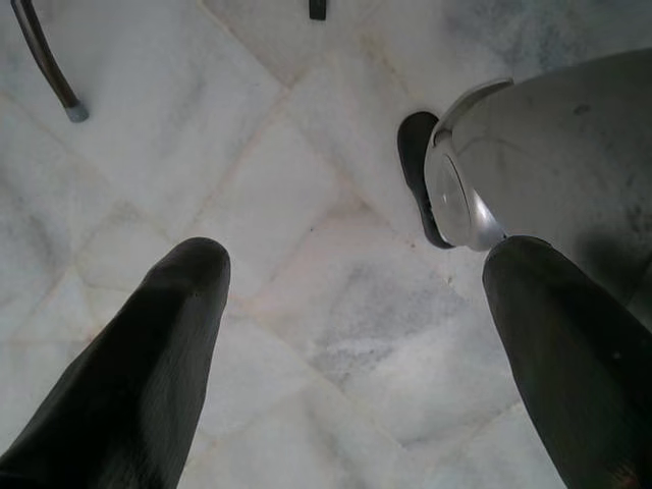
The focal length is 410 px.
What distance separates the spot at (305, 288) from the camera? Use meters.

0.609m.

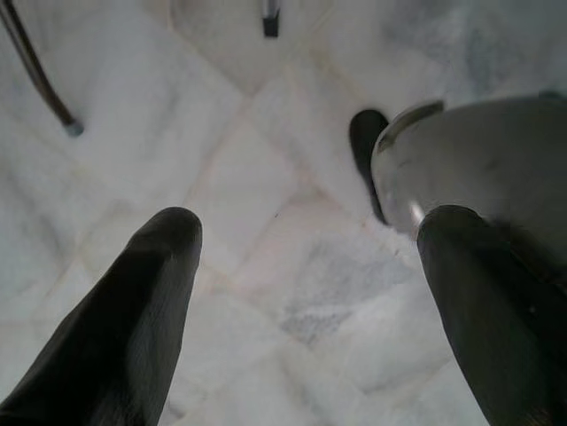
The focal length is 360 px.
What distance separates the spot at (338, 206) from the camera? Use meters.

0.588m.

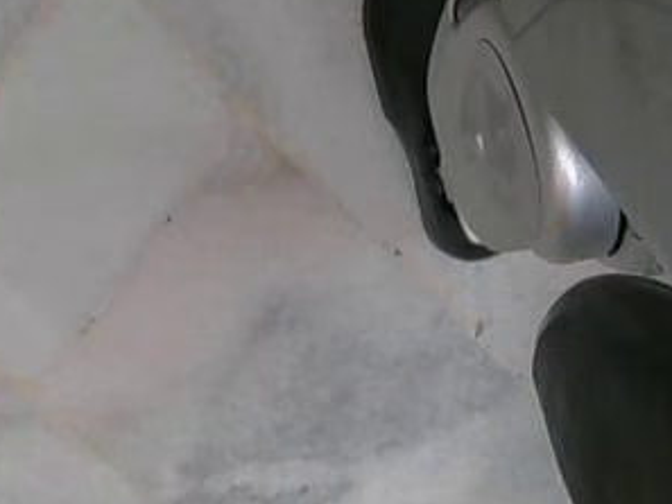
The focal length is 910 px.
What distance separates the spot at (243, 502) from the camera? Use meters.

0.626m.

